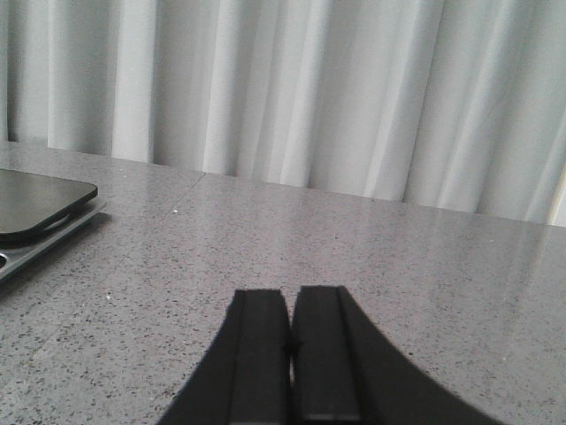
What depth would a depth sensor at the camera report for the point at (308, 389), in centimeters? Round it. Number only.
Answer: 7
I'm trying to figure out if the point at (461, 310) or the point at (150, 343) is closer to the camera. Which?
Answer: point at (150, 343)
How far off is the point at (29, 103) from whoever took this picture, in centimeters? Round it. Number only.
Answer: 72
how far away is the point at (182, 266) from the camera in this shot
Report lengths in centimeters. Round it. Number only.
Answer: 39
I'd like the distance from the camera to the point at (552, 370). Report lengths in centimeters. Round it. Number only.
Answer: 33
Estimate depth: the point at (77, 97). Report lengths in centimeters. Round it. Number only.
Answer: 70
